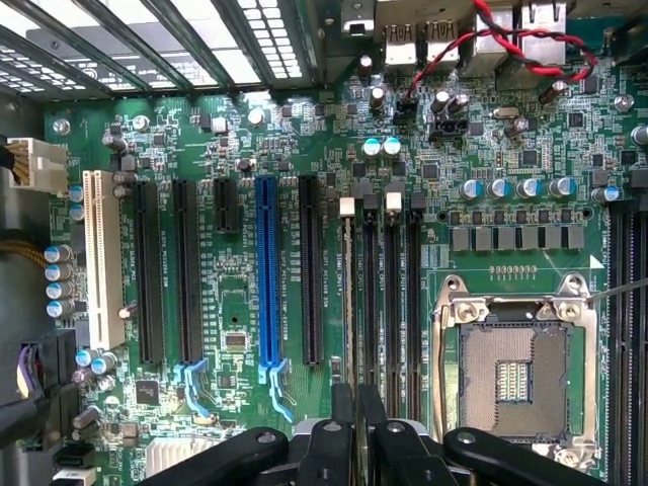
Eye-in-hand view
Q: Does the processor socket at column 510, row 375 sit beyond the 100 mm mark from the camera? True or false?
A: True.
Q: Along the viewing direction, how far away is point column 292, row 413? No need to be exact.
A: 196 mm.
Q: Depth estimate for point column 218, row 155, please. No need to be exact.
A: 197 mm.
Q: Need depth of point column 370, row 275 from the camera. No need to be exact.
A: 193 mm.
